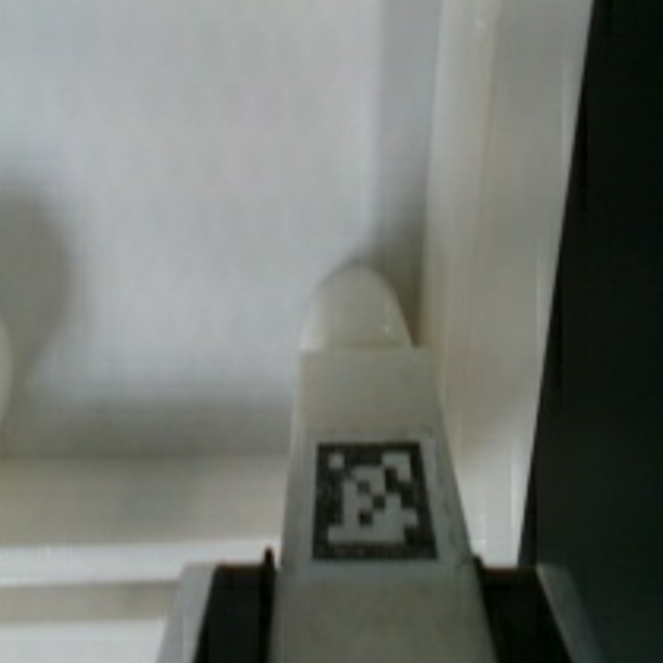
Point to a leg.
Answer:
(374,459)

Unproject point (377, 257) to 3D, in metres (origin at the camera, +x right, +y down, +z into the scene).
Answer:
(0.014, -0.012, 0.148)

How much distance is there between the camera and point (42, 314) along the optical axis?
0.144 metres

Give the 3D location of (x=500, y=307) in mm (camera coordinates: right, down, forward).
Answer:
(43, -3, 127)

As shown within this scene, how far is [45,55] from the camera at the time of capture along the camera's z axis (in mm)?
129

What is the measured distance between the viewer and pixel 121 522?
0.148 meters

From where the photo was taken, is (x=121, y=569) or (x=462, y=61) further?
(x=121, y=569)

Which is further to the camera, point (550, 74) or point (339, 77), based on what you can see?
point (339, 77)

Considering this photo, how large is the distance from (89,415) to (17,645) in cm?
4.4

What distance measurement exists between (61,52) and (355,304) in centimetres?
8.3

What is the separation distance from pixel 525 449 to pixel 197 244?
98 mm

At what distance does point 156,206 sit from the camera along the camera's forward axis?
0.140m

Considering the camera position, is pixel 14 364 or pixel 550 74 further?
pixel 14 364

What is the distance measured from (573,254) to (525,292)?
0.038 m

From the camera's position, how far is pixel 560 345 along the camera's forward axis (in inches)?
6.32

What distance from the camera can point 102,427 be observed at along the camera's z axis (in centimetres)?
15.3

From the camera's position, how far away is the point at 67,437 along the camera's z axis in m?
0.153

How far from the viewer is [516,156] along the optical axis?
4.67 inches
